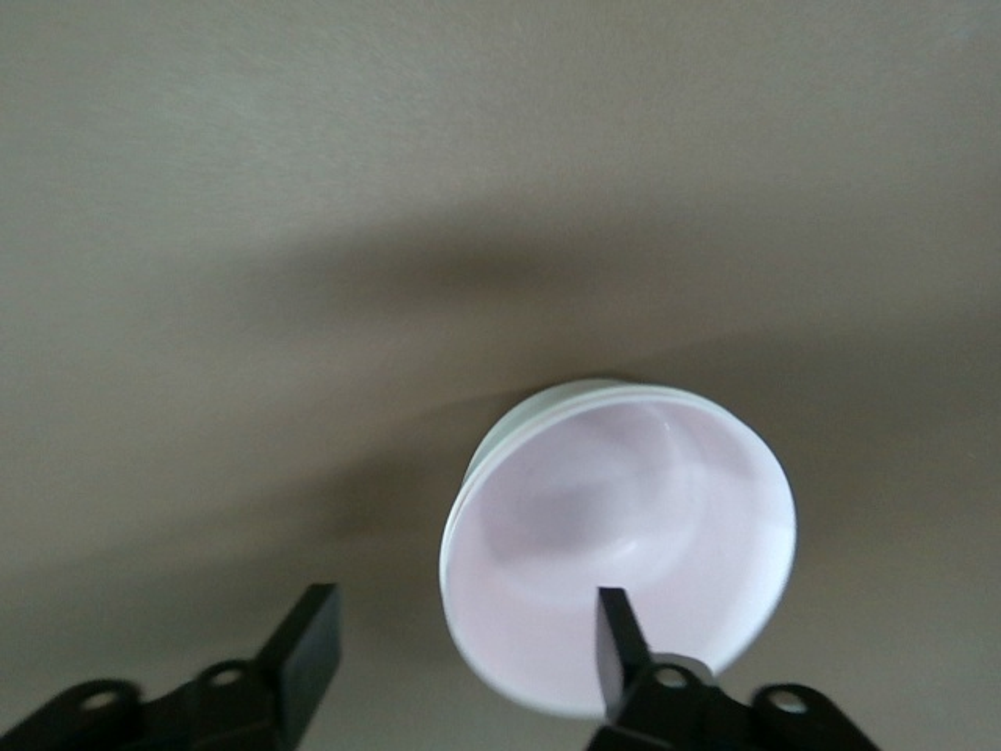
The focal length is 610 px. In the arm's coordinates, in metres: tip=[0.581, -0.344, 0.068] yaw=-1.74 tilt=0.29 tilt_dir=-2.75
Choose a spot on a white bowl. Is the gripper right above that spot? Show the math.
White bowl: at (498, 445)
Spot straight below the gripper: (455, 534)
Error right in the picture ≈ 0.016 m
Error up in the picture ≈ 0.024 m
Picture right, in the arm's axes = (cos(yaw), sin(yaw)) = (cos(-1.74), sin(-1.74)) = (-0.168, -0.986)
Picture up, in the arm's axes = (-sin(yaw), cos(yaw)) = (0.986, -0.168)
Move = error right * picture right + error up * picture up = 0.016 * (-0.168, -0.986) + 0.024 * (0.986, -0.168) = (0.021, -0.020) m
Target = tip + move = (0.581, -0.344) + (0.021, -0.020) = (0.602, -0.364) m
Length of the move = sqrt(0.021^2 + (-0.020)^2) = 0.029 m
Lined up (within 0.02 m)? 0.029 >= 0.02, so no
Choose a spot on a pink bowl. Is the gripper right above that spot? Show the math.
Pink bowl: at (626, 548)
Spot straight below the gripper: (455, 534)
Error right in the picture ≈ 0.073 m
Error up in the picture ≈ -0.038 m
Picture right, in the arm's axes = (cos(yaw), sin(yaw)) = (cos(-1.74), sin(-1.74)) = (-0.168, -0.986)
Picture up, in the arm's axes = (-sin(yaw), cos(yaw)) = (0.986, -0.168)
Move = error right * picture right + error up * picture up = 0.073 * (-0.168, -0.986) + (-0.038) * (0.986, -0.168) = (-0.050, -0.066) m
Target = tip + move = (0.581, -0.344) + (-0.050, -0.066) = (0.531, -0.410) m
Length of the move = sqrt((-0.050)^2 + (-0.066)^2) = 0.083 m
Lined up (within 0.02 m)? 0.083 >= 0.02, so no
